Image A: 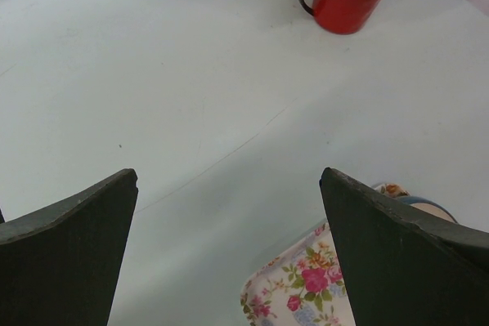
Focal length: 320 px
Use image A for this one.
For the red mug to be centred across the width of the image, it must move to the left.
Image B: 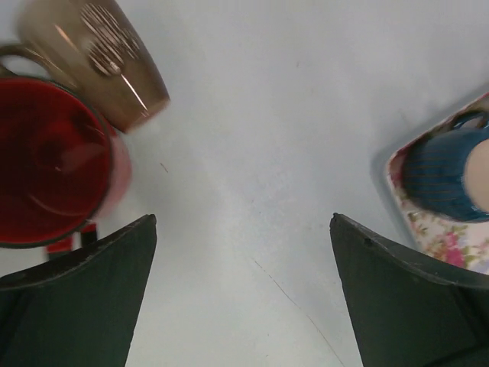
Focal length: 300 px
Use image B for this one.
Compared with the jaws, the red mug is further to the left in the image.
